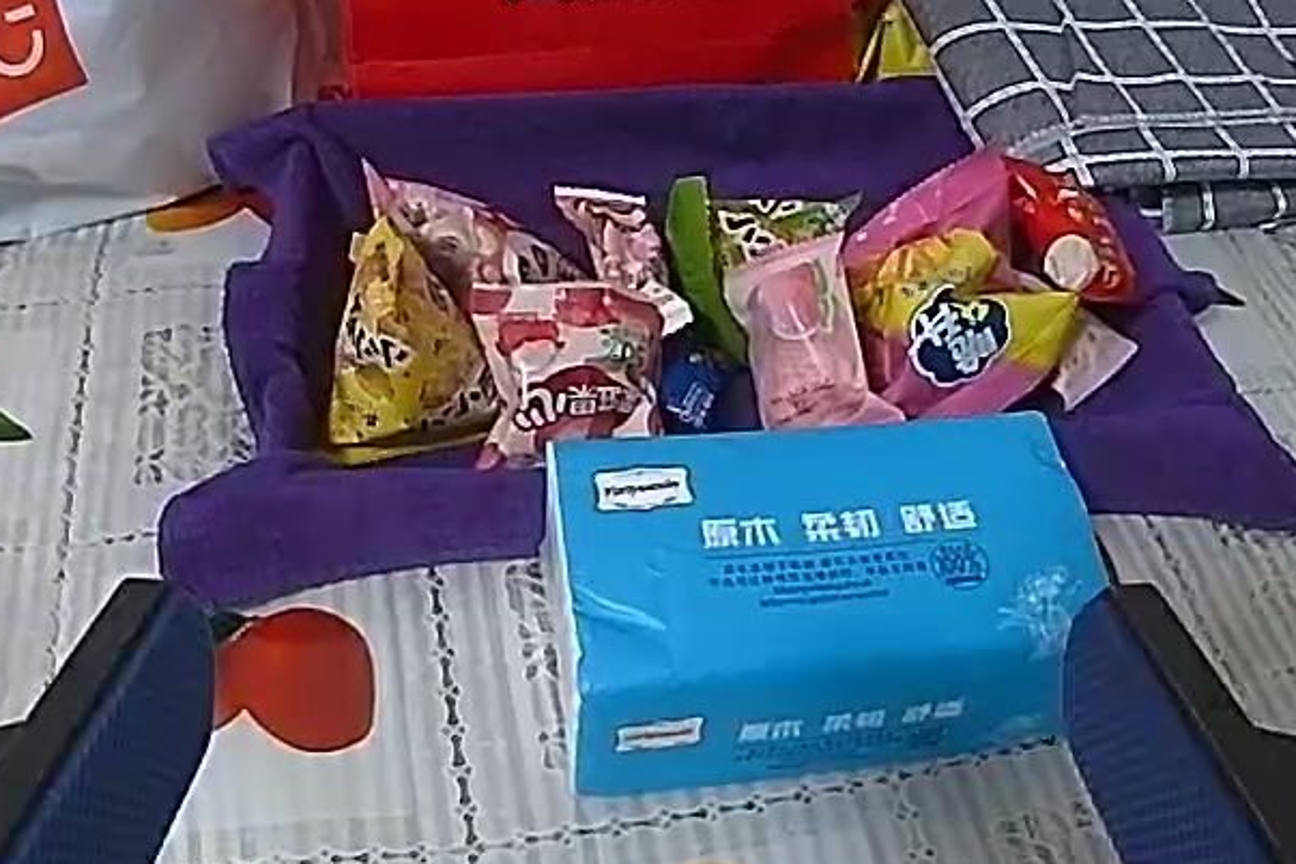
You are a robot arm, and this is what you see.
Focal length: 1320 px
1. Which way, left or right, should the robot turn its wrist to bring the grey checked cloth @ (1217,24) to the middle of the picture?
right
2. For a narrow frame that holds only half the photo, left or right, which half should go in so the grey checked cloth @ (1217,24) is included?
right
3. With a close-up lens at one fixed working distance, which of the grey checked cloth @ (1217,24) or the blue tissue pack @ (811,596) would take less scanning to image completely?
the blue tissue pack
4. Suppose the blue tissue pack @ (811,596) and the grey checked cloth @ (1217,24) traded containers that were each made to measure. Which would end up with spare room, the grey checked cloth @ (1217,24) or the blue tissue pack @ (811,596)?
the blue tissue pack
